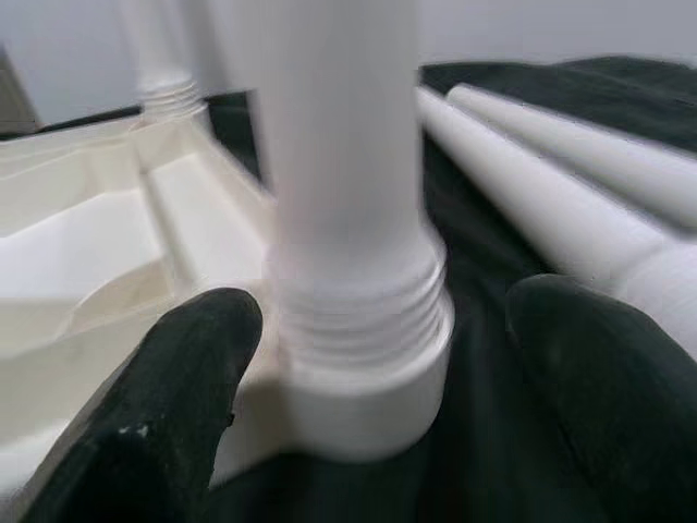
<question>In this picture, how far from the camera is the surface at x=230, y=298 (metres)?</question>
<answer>0.091</answer>
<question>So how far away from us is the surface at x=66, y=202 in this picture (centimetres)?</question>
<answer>33.5</answer>
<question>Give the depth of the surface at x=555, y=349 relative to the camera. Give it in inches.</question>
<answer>3.2</answer>
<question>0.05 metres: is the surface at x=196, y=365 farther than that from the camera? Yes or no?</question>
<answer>yes</answer>
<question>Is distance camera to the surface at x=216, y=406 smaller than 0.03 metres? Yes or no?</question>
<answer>no</answer>
